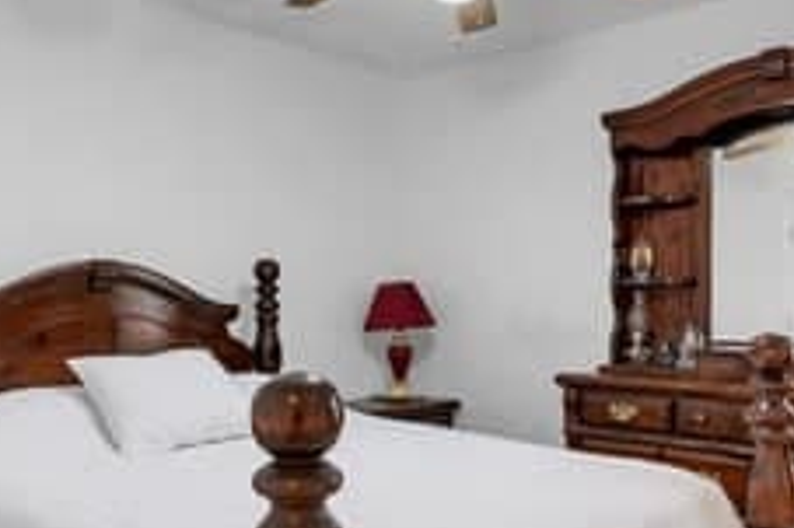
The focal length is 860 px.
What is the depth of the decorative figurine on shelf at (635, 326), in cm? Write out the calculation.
Endpoints: (637, 292), (637, 362)
True span ~ 31.1 cm
Apparent span = 362 - 292 = 70 px
Distance from the camera = focal length * true span / apparent span = 860 * 31.1 / 70 = 382.1 cm
